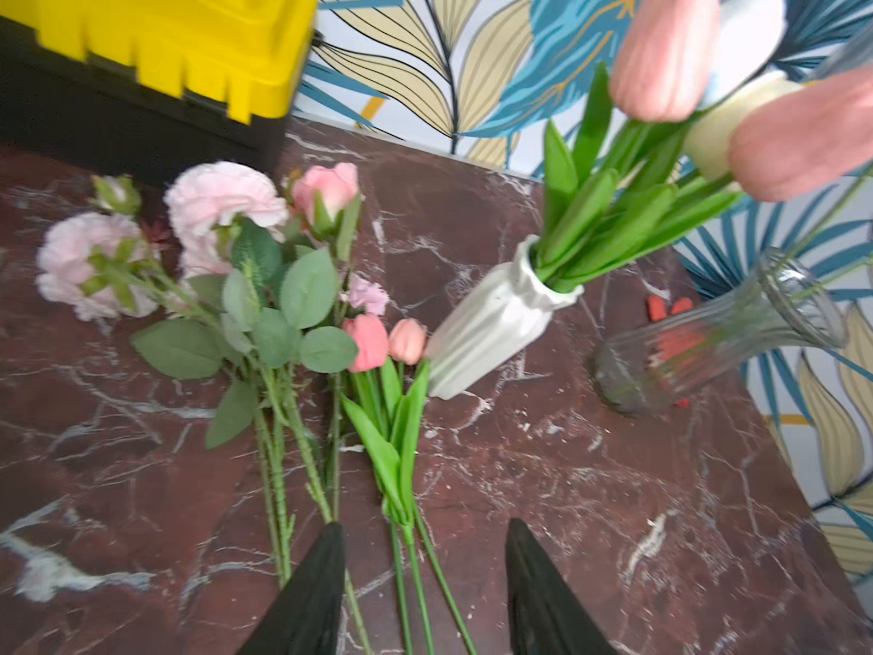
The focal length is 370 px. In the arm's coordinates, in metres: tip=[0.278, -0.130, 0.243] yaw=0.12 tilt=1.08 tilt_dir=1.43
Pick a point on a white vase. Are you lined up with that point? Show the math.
White vase: at (502, 315)
Going straight down, the gripper lands at: (289, 556)
Gap right in the image ≈ 0.101 m
Gap up in the image ≈ 0.139 m
Image right, in the arm's axes = (cos(yaw), sin(yaw)) = (cos(0.12), sin(0.12)) = (0.993, 0.120)
Image up, in the arm's axes = (-sin(yaw), cos(yaw)) = (-0.120, 0.993)
Move = gap right × image right + gap up × image up = 0.101 × (0.993, 0.120) + 0.139 × (-0.120, 0.993) = (0.084, 0.150) m
New position = tip + move = (0.278, -0.130) + (0.084, 0.150) = (0.362, 0.020) m
Length of the move = √(0.084² + 0.150²) = 0.172 m
Lined up (within 0.02 m)? 0.172 ≥ 0.02, so no
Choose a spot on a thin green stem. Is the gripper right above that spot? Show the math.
Thin green stem: at (422, 528)
Going straight down, the gripper lands at: (289, 556)
Gap right in the image ≈ 0.105 m
Gap up in the image ≈ 0.020 m
Image right, in the arm's axes = (cos(yaw), sin(yaw)) = (cos(0.12), sin(0.12)) = (0.993, 0.120)
Image up, in the arm's axes = (-sin(yaw), cos(yaw)) = (-0.120, 0.993)
Move = gap right × image right + gap up × image up = 0.105 × (0.993, 0.120) + 0.020 × (-0.120, 0.993) = (0.102, 0.032) m
New position = tip + move = (0.278, -0.130) + (0.102, 0.032) = (0.380, -0.098) m
Length of the move = √(0.102² + 0.032²) = 0.107 m
Lined up (within 0.02 m)? 0.107 ≥ 0.02, so no
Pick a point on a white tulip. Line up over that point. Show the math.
White tulip: at (706, 146)
Going straight down, the gripper lands at: (289, 556)
Gap right in the image ≈ 0.113 m
Gap up in the image ≈ 0.145 m
Image right, in the arm's axes = (cos(yaw), sin(yaw)) = (cos(0.12), sin(0.12)) = (0.993, 0.120)
Image up, in the arm's axes = (-sin(yaw), cos(yaw)) = (-0.120, 0.993)
Move = gap right × image right + gap up × image up = 0.113 × (0.993, 0.120) + 0.145 × (-0.120, 0.993) = (0.095, 0.158) m
New position = tip + move = (0.278, -0.130) + (0.095, 0.158) = (0.373, 0.028) m
Length of the move = √(0.095² + 0.158²) = 0.184 m
Lined up to begin with (within 0.02 m)? 0.184 ≥ 0.02, so no
